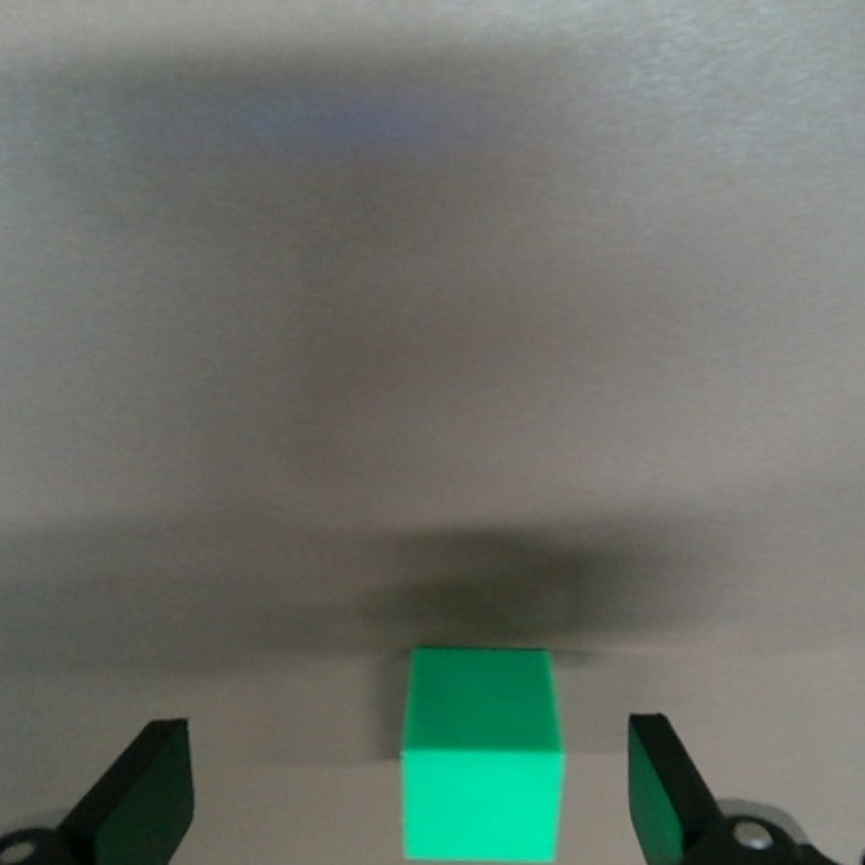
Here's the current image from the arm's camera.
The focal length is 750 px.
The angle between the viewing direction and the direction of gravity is 23°.
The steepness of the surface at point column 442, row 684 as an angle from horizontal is 88°.
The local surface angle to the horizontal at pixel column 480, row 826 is 5°.
